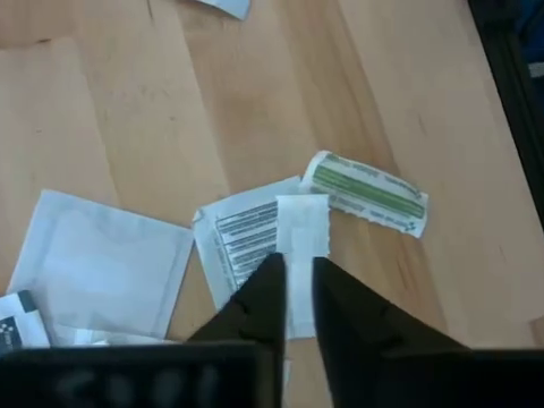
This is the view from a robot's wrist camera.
Pretend the robot grabs the plain white packet and brings it to the barcode. Does the gripper carry it left or right in the frame? Answer in JSON. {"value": "right"}
Which way, right or left, should the green-striped strip be shifted to be centred horizontally in the image? Answer in JSON. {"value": "left"}
Please say whether the green-striped strip is narrow enough for gripper fingers that open to 1.1cm. Answer in JSON. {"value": false}
Which direction on screen, down or up, brings the green-striped strip to the plain white packet? Answer in JSON. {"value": "down"}
